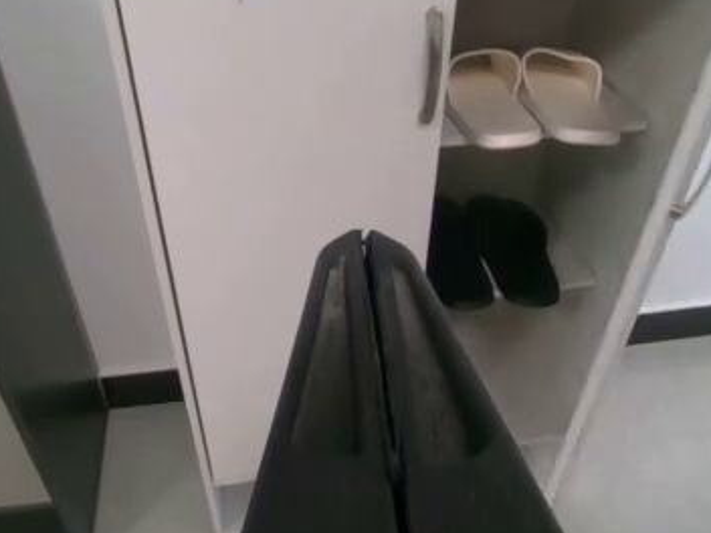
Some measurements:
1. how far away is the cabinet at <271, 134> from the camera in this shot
52.0cm.
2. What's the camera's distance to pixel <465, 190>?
90.4cm.
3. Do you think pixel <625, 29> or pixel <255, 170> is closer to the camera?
Pixel <255, 170>.
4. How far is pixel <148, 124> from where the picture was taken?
49.7cm.
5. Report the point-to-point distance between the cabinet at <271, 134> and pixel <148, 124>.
9.5cm.
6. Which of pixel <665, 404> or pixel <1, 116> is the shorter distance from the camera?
Pixel <1, 116>.
